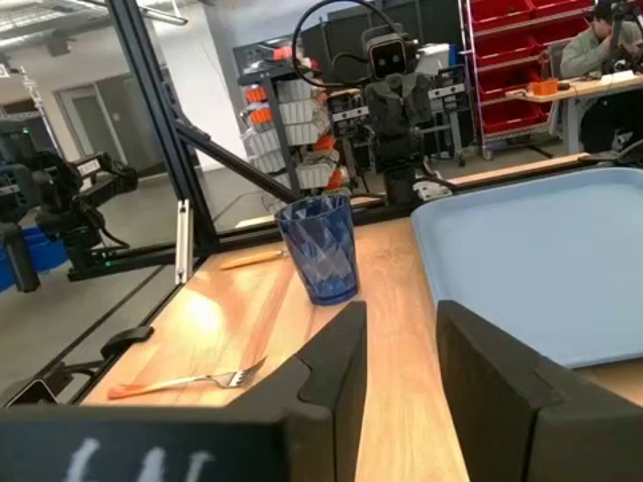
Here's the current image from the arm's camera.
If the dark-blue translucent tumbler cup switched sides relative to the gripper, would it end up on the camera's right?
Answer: yes
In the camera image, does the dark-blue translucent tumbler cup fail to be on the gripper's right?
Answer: yes
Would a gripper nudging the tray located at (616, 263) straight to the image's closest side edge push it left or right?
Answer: right
